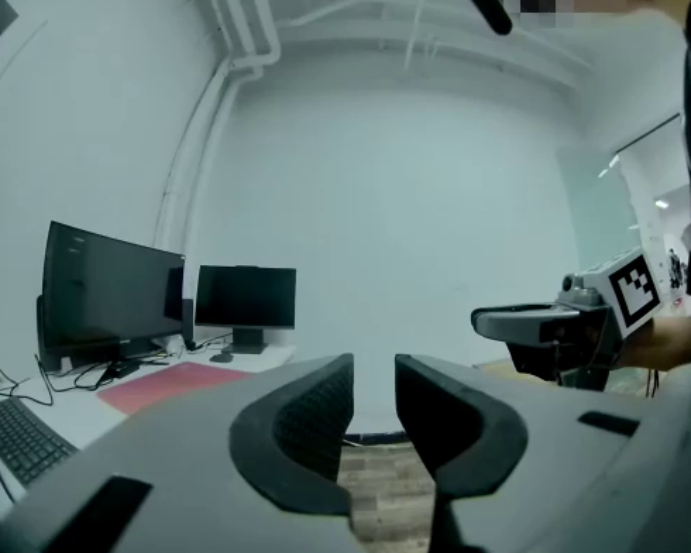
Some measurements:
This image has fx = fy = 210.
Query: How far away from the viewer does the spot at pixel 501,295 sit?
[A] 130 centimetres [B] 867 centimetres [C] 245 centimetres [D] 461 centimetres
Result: [A] 130 centimetres
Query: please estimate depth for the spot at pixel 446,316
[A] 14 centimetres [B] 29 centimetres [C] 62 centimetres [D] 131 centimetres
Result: [D] 131 centimetres
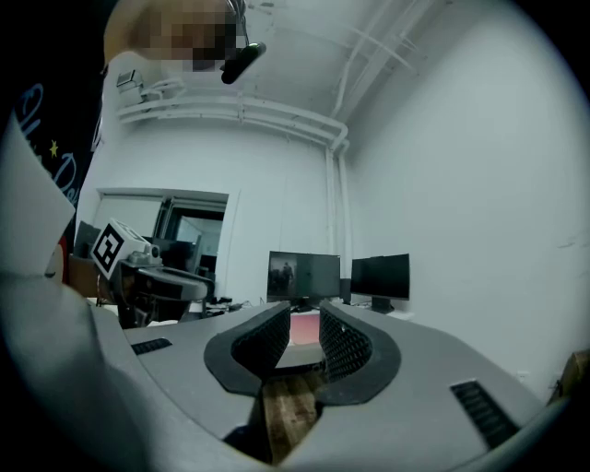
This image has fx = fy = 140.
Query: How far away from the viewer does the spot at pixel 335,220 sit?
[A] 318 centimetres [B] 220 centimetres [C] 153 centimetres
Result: [C] 153 centimetres
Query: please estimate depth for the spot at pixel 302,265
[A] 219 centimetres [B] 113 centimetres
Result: [B] 113 centimetres
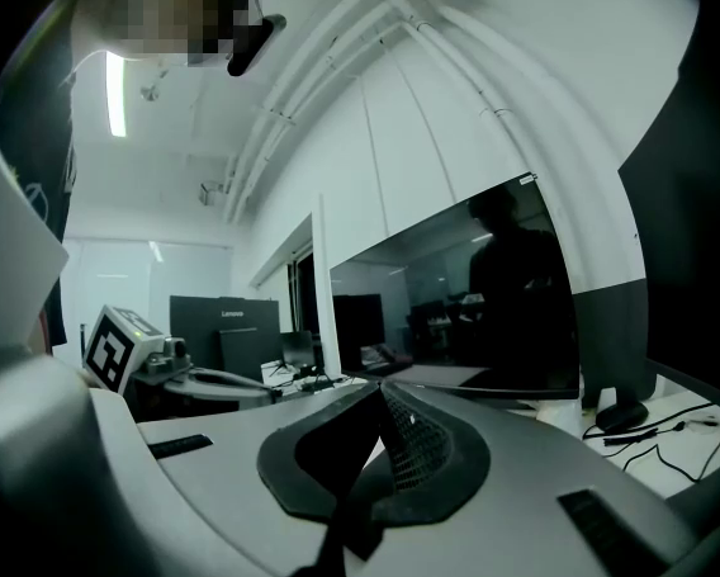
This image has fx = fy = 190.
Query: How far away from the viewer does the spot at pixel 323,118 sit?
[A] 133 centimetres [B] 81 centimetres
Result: [A] 133 centimetres
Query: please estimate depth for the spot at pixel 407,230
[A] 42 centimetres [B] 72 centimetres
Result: [A] 42 centimetres
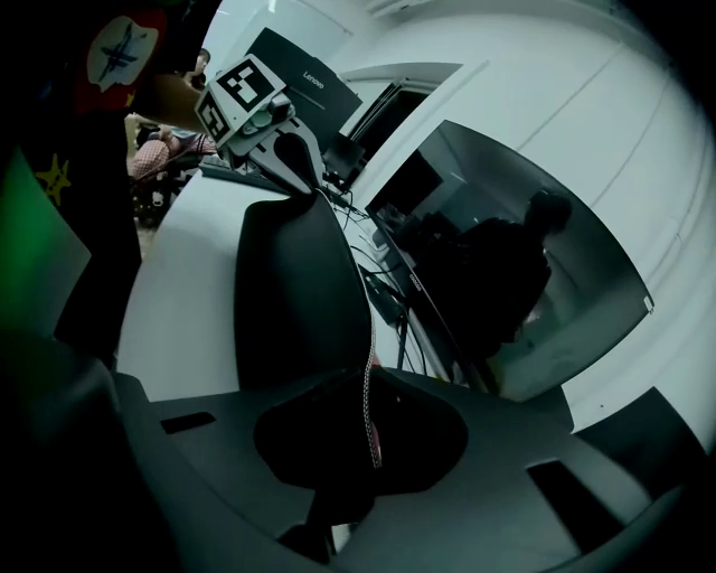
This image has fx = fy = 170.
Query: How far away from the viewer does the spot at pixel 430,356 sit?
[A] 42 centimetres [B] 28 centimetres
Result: [A] 42 centimetres
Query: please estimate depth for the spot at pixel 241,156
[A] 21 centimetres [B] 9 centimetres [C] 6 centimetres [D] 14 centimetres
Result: [D] 14 centimetres
